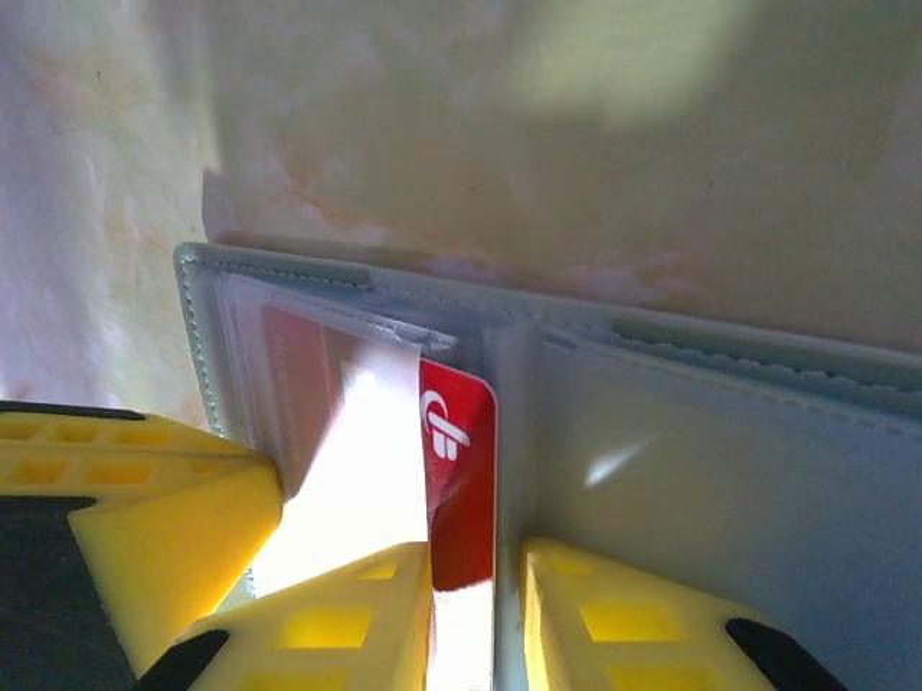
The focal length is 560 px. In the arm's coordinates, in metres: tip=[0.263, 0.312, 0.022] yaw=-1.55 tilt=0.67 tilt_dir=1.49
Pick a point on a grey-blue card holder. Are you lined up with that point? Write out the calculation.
Grey-blue card holder: pixel (721, 461)
Spot straight below the gripper: (475, 565)
Error right in the image: about 0.033 m
Error up in the image: about 0.029 m
Image right, in the arm's axes = (cos(yaw), sin(yaw)) = (cos(-1.55), sin(-1.55)) = (0.021, -1.000)
Image up, in the arm's axes = (-sin(yaw), cos(yaw)) = (1.000, 0.021)
Move = error right * image right + error up * image up = 0.033 * (0.021, -1.000) + 0.029 * (1.000, 0.021) = (0.030, -0.032) m
Target = tip + move = (0.263, 0.312) + (0.030, -0.032) = (0.293, 0.280) m
Length of the move = sqrt(0.030^2 + (-0.032)^2) = 0.044 m
Lined up (within 0.02 m)? 0.044 >= 0.02, so no
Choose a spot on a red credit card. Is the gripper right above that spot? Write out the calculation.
Red credit card: pixel (458, 434)
Spot straight below the gripper: (475, 565)
Error right in the image: about 0.000 m
Error up in the image: about 0.026 m
Image right, in the arm's axes = (cos(yaw), sin(yaw)) = (cos(-1.55), sin(-1.55)) = (0.021, -1.000)
Image up, in the arm's axes = (-sin(yaw), cos(yaw)) = (1.000, 0.021)
Move = error right * image right + error up * image up = 0.000 * (0.021, -1.000) + 0.026 * (1.000, 0.021) = (0.026, 0.001) m
Target = tip + move = (0.263, 0.312) + (0.026, 0.001) = (0.289, 0.313) m
Length of the move = sqrt(0.026^2 + 0.001^2) = 0.026 m
Lined up (within 0.02 m)? 0.026 >= 0.02, so no
